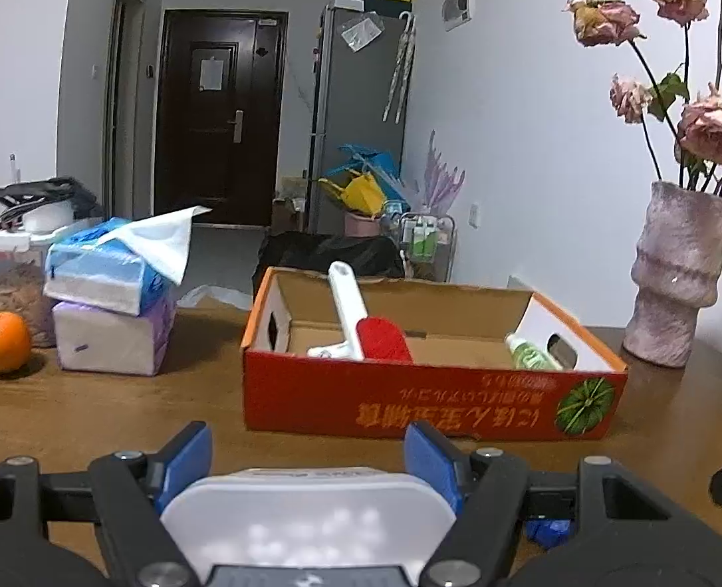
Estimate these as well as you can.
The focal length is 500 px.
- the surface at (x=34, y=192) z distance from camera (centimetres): 41.5
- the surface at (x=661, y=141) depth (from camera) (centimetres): 91.7
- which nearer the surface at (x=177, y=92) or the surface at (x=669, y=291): surface at (x=669, y=291)
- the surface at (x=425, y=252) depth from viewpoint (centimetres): 200.7
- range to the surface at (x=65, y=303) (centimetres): 39.5
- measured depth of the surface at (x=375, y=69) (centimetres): 284.1
